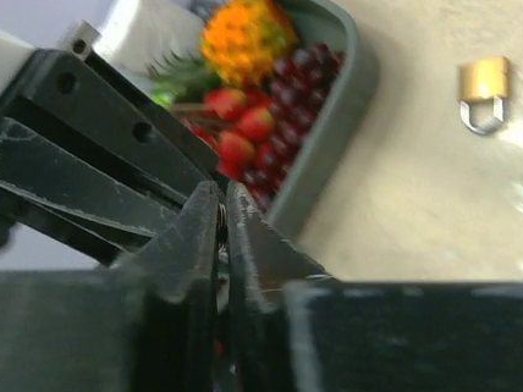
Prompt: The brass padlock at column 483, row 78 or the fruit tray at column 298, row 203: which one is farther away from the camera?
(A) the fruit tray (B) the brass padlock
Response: A

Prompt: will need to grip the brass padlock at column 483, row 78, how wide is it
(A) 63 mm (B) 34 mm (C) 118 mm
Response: B

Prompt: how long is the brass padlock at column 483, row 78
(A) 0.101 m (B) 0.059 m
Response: B

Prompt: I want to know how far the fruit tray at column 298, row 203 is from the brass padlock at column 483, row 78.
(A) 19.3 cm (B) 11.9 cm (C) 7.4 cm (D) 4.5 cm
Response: A

